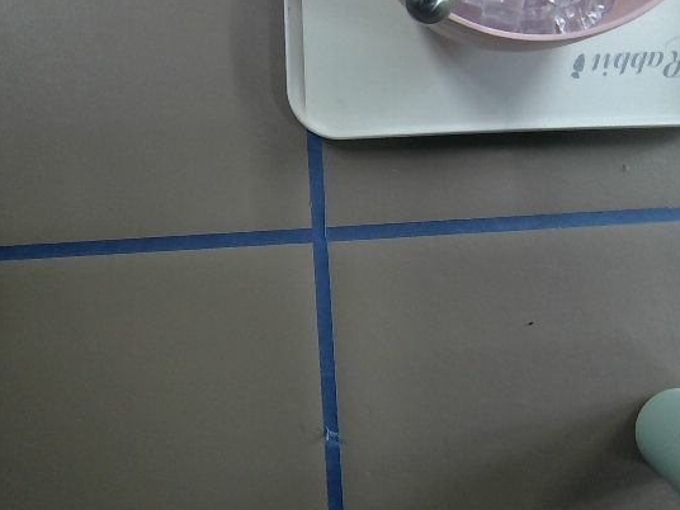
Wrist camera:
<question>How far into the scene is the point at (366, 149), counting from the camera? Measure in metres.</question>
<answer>around 0.397 meters</answer>
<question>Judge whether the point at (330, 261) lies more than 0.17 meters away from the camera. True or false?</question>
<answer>true</answer>
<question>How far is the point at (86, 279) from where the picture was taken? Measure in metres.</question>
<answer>around 0.393 meters</answer>
